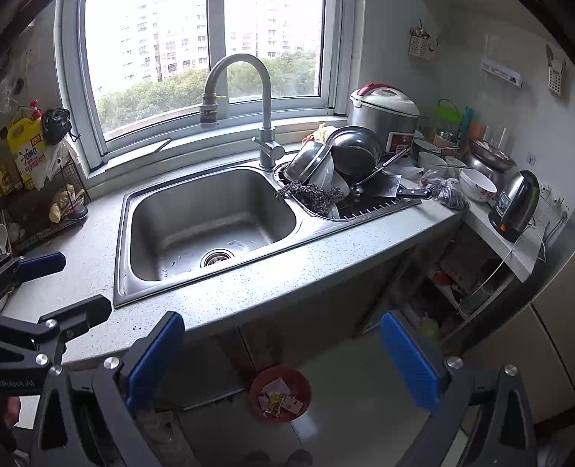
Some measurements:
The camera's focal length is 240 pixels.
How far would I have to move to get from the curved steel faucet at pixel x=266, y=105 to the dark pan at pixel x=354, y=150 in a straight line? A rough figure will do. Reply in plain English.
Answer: Taking depth into account, the curved steel faucet at pixel x=266, y=105 and the dark pan at pixel x=354, y=150 are 26 centimetres apart.
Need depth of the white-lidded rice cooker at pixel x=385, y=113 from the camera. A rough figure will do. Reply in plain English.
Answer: The white-lidded rice cooker at pixel x=385, y=113 lies at roughly 61 centimetres from the camera.
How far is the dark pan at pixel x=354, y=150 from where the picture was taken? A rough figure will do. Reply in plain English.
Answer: The distance between the lens and the dark pan at pixel x=354, y=150 is 59 centimetres.
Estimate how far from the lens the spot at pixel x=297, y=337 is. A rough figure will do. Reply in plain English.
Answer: The camera's distance to the spot at pixel x=297, y=337 comes out to 63 centimetres.
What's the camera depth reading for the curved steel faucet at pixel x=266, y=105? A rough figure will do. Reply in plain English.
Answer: The image puts the curved steel faucet at pixel x=266, y=105 at a depth of 55 centimetres.
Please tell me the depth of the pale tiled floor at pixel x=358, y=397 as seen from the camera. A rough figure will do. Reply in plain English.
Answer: The camera is separated from the pale tiled floor at pixel x=358, y=397 by 81 centimetres.
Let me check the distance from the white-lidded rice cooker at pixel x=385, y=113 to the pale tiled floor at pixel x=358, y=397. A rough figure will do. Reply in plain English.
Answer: The distance separating the white-lidded rice cooker at pixel x=385, y=113 and the pale tiled floor at pixel x=358, y=397 is roughly 110 centimetres.
